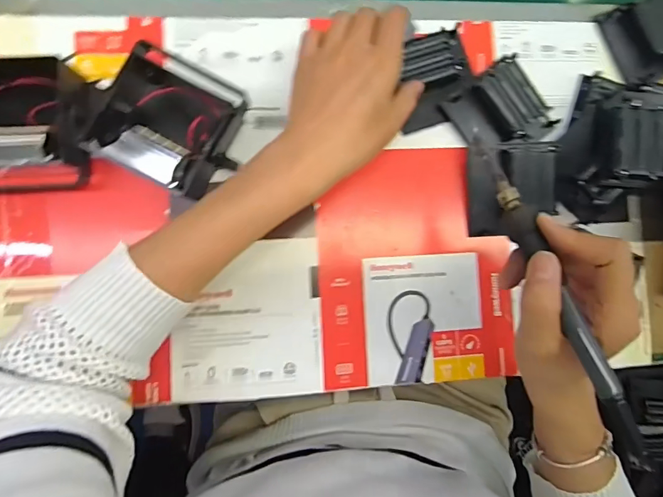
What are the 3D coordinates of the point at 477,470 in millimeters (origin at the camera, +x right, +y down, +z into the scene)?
(139, 208, 414)

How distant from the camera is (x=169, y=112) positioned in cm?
37.0

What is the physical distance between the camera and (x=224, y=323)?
37.6 cm

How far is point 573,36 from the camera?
38.2 cm

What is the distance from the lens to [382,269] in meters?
0.379

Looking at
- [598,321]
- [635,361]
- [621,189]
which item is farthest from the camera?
[635,361]

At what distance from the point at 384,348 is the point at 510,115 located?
0.740 feet

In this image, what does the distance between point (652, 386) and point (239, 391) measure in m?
0.843

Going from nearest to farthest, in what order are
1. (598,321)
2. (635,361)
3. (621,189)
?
(598,321) → (621,189) → (635,361)

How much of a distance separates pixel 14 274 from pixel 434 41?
389mm

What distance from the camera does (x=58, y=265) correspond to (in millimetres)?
382

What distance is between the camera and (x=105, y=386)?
297 mm

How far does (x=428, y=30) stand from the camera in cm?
36.6

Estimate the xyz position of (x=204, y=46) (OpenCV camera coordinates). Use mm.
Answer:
(-105, -172, 379)

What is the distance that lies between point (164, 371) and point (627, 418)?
326mm

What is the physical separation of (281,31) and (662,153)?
329 mm

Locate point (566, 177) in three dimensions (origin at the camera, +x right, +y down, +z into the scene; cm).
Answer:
(20.8, -6.2, 36.4)

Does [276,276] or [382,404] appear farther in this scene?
[382,404]

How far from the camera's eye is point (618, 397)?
8.80 inches

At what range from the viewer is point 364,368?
37.4cm

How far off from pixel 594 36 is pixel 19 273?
0.536 meters

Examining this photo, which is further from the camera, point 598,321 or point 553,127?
point 553,127
